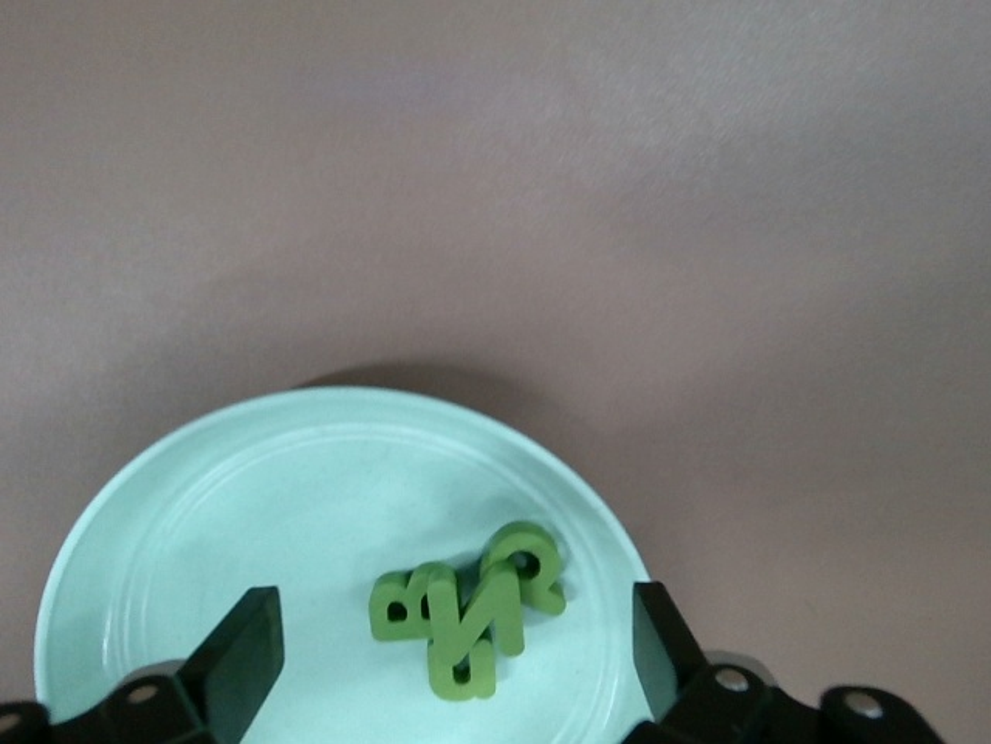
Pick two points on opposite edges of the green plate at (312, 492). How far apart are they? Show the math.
Physical size ≈ 17.6 cm
Opposite edges: (54, 565), (641, 565)
Apparent size = 641 - 54 = 587 px
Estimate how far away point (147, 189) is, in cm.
18.9
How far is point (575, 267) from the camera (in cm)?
19.7
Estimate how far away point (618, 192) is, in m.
0.193
